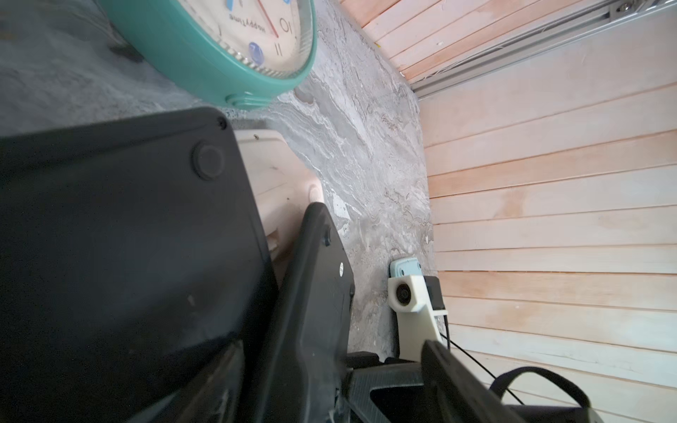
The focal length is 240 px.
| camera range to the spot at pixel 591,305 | 496 mm. |
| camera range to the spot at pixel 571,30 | 437 mm. |
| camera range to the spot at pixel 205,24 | 98 mm. |
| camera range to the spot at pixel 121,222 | 61 mm. |
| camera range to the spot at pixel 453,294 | 641 mm. |
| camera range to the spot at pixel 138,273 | 63 mm. |
